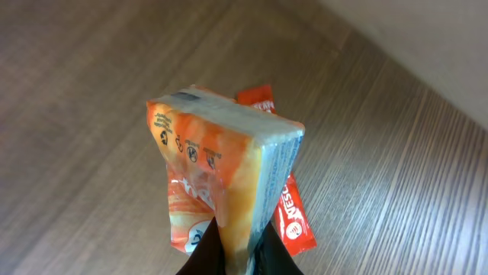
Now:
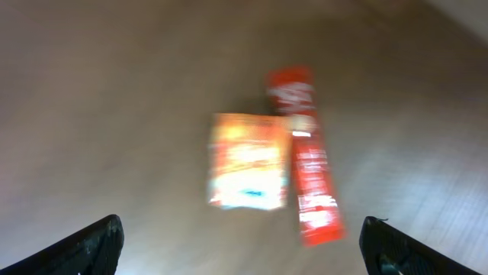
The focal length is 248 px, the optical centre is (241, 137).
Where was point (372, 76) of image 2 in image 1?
[327, 96]
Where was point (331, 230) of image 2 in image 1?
[304, 240]
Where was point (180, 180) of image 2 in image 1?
[150, 201]
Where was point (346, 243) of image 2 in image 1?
[316, 251]
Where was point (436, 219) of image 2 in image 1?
[387, 221]
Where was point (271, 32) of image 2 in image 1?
[239, 54]
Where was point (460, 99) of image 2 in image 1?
[395, 117]
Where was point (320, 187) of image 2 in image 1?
[290, 199]
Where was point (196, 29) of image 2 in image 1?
[165, 47]
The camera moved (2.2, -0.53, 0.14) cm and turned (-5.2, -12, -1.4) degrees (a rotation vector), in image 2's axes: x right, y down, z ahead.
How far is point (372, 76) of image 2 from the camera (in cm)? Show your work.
Same point in image 1: (327, 96)
Lens distortion: small
With the camera's turn undone = (327, 96) rotated by (5.2, 12, 1.4) degrees = (395, 70)
Shift in x = 395 − 372 = 23 px
Pixels from centre = 395 − 241 = 154 px
Depth = (focal length × move right − pixels from centre × move ahead) ÷ shift = (248 × 2.2 − 154 × 0.14) ÷ 23 = (545.6 − 21.56) ÷ 23 = 524.04 ÷ 23 = 22.8 cm
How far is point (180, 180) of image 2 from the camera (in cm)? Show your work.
Same point in image 1: (150, 201)
Lens distortion: small
With the camera's turn undone = (150, 201) rotated by (5.2, 12, 1.4) degrees = (205, 173)
Shift in x = 205 − 180 = 25 px
Pixels from centre = 205 − 241 = -36 px
Depth = (focal length × move right − pixels from centre × move ahead) ÷ shift = (248 × 2.2 − (-36) × 0.14) ÷ 25 = (545.6 − (-5.04)) ÷ 25 = 550.64 ÷ 25 = 22.0 cm
